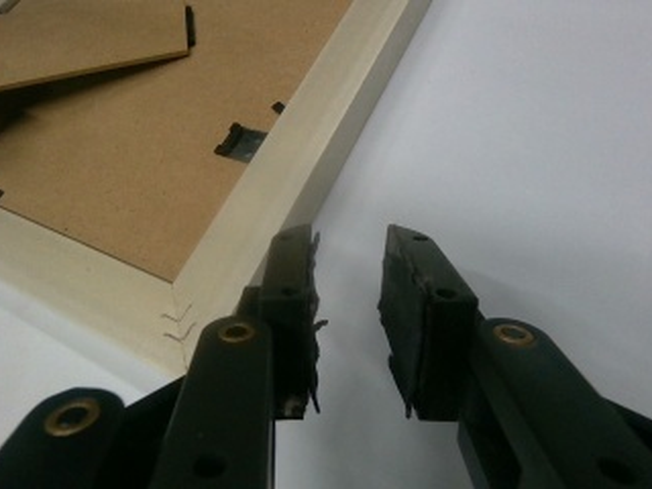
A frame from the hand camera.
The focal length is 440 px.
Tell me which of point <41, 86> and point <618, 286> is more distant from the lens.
That's point <41, 86>.
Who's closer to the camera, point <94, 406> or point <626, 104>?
I'd say point <94, 406>.
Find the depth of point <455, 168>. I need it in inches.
Somewhere near 6.1 inches.
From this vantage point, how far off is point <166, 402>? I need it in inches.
Somewhere near 2.5 inches.
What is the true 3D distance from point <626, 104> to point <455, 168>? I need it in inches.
They're about 2.4 inches apart.
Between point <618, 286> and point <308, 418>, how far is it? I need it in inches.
Roughly 3.7 inches.
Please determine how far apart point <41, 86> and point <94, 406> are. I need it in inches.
Around 8.0 inches.
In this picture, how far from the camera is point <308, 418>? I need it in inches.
Roughly 4.9 inches.
